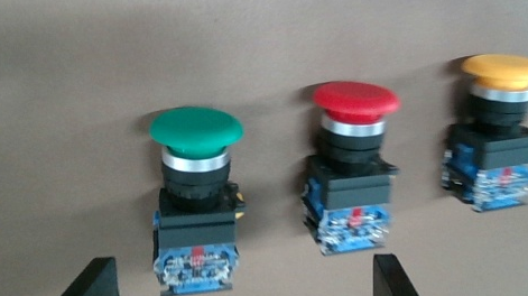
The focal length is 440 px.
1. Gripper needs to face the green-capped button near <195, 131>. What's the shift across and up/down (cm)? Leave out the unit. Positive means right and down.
(-2.0, -4.7)
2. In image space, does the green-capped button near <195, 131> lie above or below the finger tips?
above
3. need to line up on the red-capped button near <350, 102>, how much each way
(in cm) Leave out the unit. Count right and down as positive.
(+4.4, -5.8)
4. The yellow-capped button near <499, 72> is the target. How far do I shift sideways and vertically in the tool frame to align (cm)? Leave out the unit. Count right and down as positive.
(+11.9, -7.0)
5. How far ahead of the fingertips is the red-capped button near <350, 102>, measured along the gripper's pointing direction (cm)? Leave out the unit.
2.8
